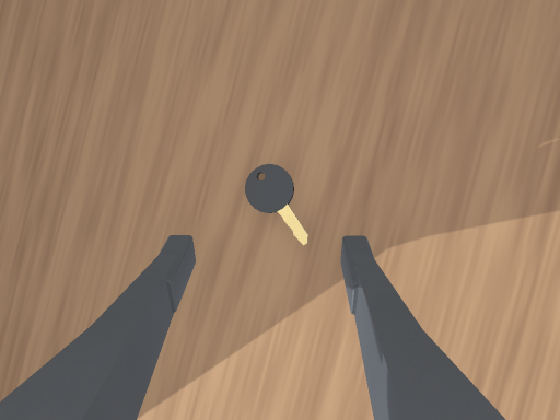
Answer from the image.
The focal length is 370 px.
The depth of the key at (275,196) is 17.2 cm.
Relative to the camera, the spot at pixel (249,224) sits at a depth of 17.7 cm.
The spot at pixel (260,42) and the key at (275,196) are 7.6 cm apart.
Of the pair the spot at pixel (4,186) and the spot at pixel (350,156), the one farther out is the spot at pixel (4,186).
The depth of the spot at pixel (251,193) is 17.4 cm.
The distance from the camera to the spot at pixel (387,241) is 16.6 cm.
